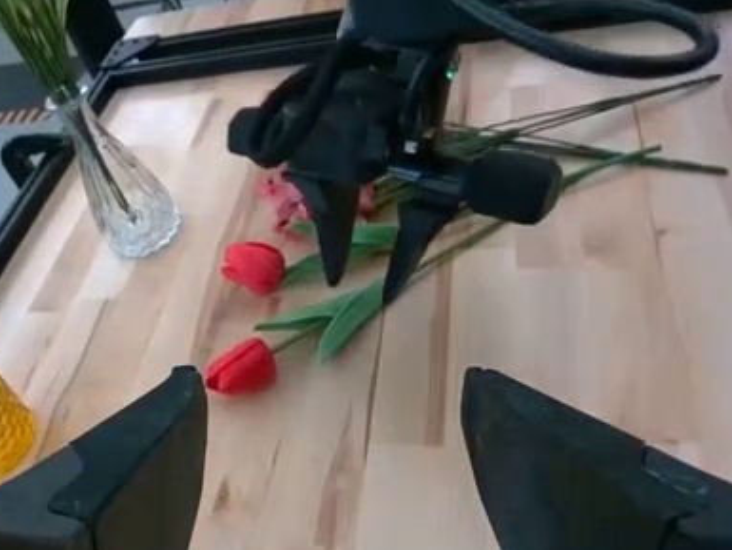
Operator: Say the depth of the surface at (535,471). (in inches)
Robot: 3.3 in
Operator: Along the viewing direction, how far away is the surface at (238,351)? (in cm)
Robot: 39.2 cm
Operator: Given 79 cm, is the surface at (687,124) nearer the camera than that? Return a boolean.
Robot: true
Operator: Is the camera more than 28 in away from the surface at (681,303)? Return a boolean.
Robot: false
